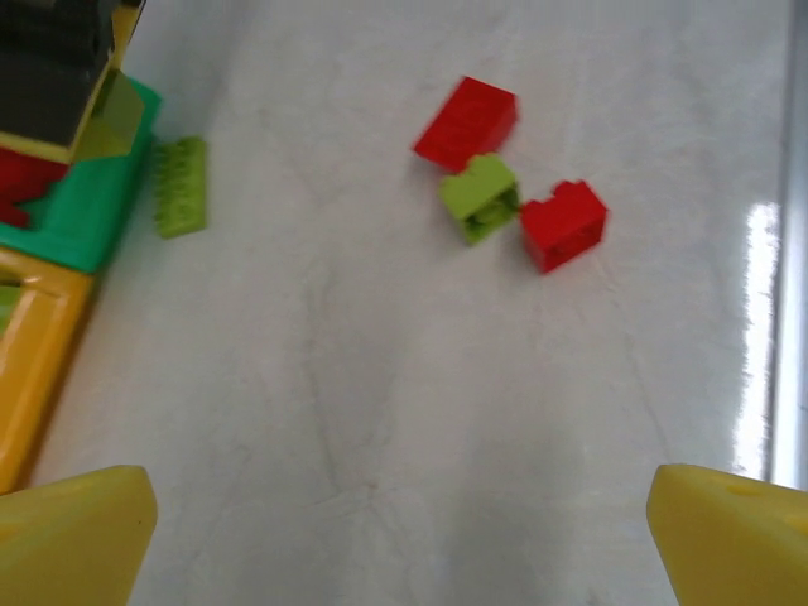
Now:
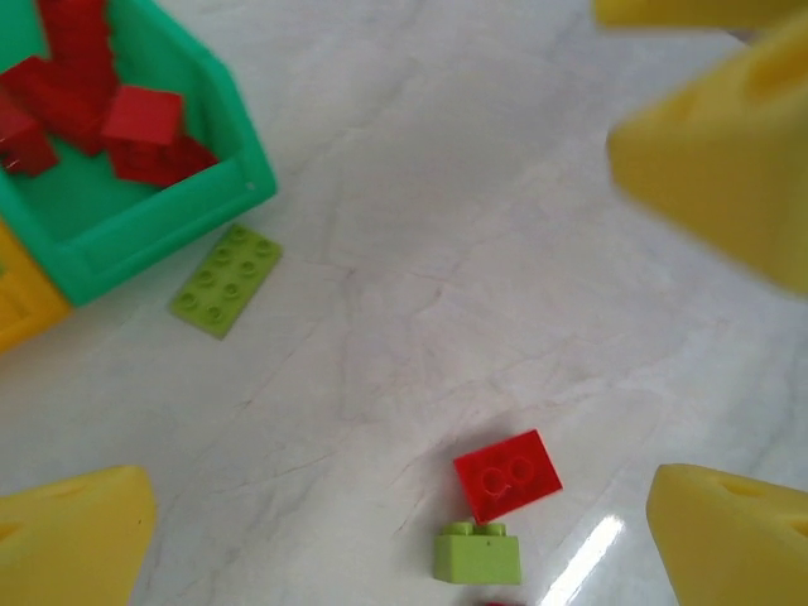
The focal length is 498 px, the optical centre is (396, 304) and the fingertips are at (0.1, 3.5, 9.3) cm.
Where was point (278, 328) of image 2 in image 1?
[238, 188]
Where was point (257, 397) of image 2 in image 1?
[256, 240]
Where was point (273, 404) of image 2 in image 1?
[270, 235]
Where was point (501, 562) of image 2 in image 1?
[491, 177]
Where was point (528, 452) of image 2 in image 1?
[472, 97]
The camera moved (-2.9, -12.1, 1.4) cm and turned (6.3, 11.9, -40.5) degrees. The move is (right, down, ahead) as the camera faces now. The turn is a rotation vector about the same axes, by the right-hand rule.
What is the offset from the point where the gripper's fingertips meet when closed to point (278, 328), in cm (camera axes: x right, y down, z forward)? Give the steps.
Same point in image 1: (238, 188)
Lens distortion: small
Corrected for the turn = (238, 188) rotated by (-6.3, -11.9, 40.5) degrees = (234, 122)
Parallax in y = 122 - 328 = -206 px
Pixels from centre = 122 - 304 = -182 px
Depth = (focal length * move down - pixels from centre * move ahead) / parallax = (498 * (-12.1) - (-182) * 1.4) / (-206) = (-6025.8 - (-254.8)) / (-206) = -5771 / (-206) = 28.0 cm
Right of the camera = (x - centre x) * depth / focal length = (278 - 396) * 28.0 / 498 = -6.6 cm
Down from the camera = (y - centre y) * depth / focal length = (328 - 304) * 28.0 / 498 = 1.3 cm
Offset = (right, down, depth) - fingertips = (-6.6, 1.3, 28.0) - (0.1, 3.5, 9.3) = (-6.7, -2.2, 18.7) cm
Is that point where the fingertips would close? no
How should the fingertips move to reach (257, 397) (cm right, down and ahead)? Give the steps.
Same point in image 1: (256, 240)
Lens distortion: small
Corrected for the turn = (256, 240) rotated by (-6.3, -11.9, 40.5) degrees = (211, 173)
Parallax in y = 173 - 397 = -224 px
Pixels from centre = 173 - 304 = -131 px
Depth = (focal length * move down - pixels from centre * move ahead) / parallax = (498 * (-12.1) - (-131) * 1.4) / (-224) = (-6025.8 - (-183.4)) / (-224) = -5842.4 / (-224) = 26.1 cm
Right of the camera = (x - centre x) * depth / focal length = (257 - 396) * 26.1 / 498 = -7.3 cm
Down from the camera = (y - centre y) * depth / focal length = (397 - 304) * 26.1 / 498 = 4.9 cm
Offset = (right, down, depth) - fingertips = (-7.3, 4.9, 26.1) - (0.1, 3.5, 9.3) = (-7.4, 1.4, 16.8) cm
Is that point where the fingertips would close? no
